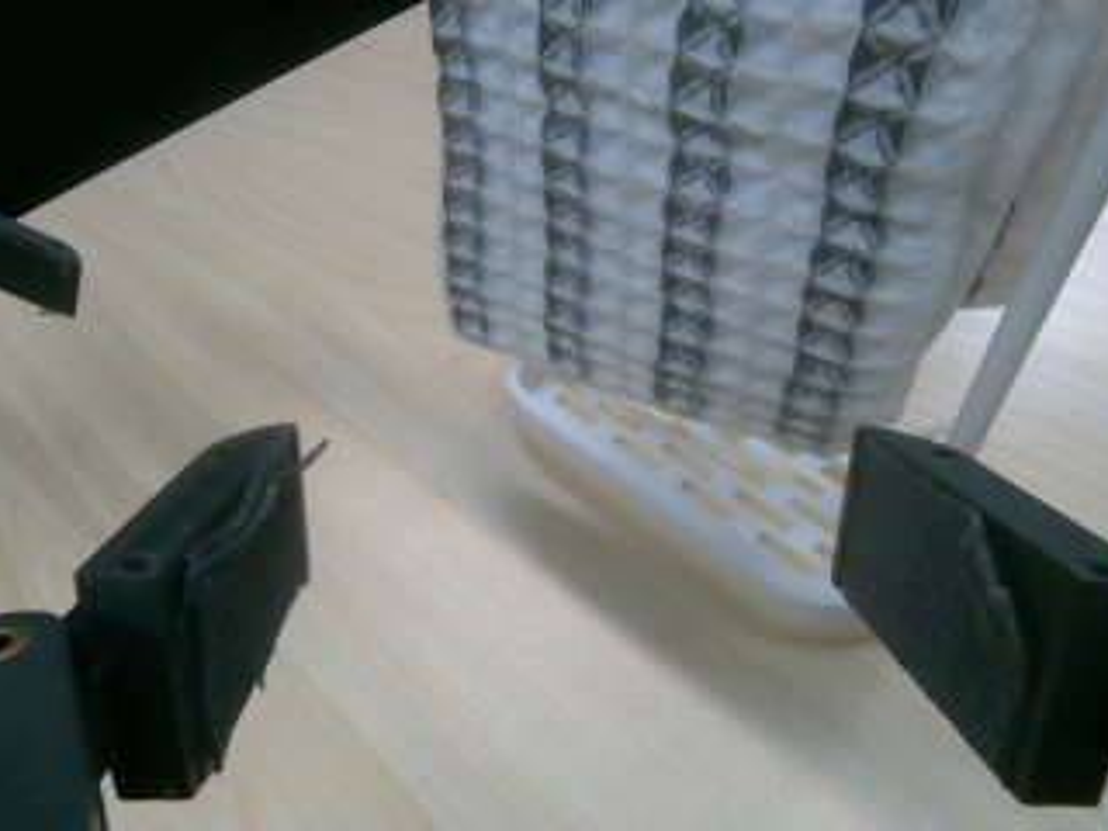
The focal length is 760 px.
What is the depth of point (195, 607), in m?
0.066
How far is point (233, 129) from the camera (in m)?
0.525
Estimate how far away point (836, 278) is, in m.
0.158
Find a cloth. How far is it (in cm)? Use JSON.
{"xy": [735, 192], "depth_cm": 16.2}
